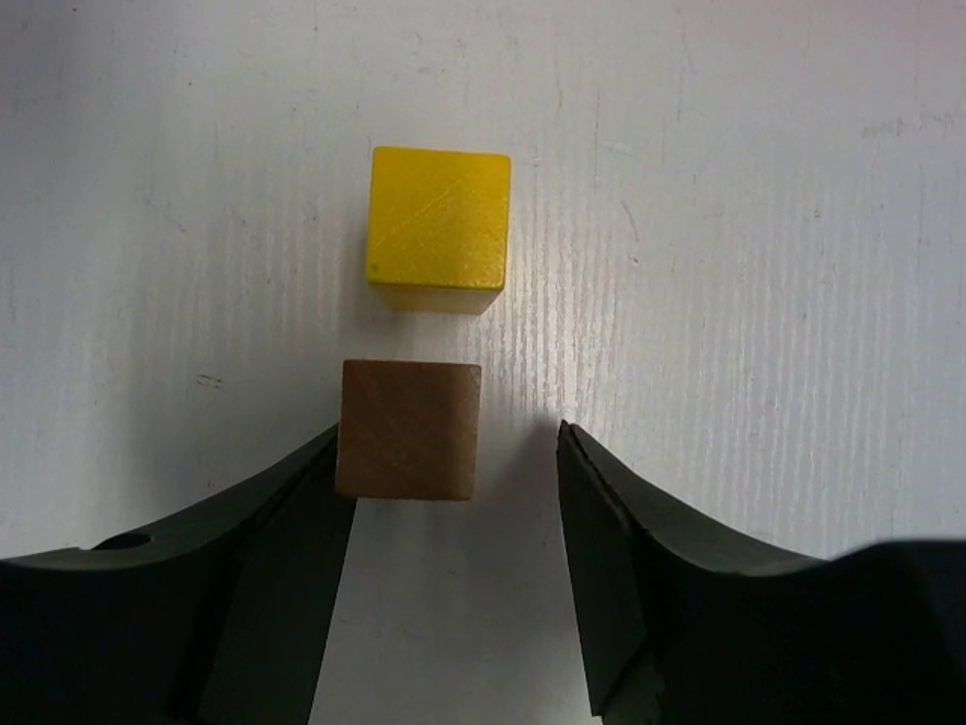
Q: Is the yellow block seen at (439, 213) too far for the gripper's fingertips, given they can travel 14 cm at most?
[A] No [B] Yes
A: [A]
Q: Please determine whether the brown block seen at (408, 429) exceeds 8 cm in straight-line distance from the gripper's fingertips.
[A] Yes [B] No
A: [B]
